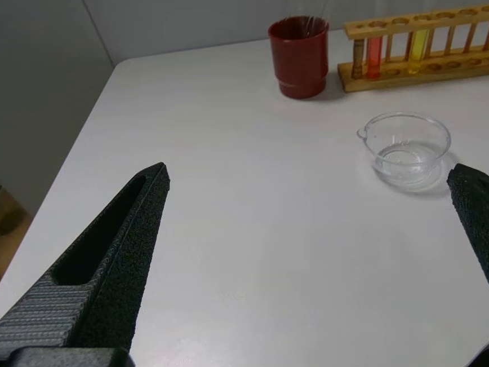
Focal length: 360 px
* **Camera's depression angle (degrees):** 44
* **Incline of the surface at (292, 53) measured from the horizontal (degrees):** 87
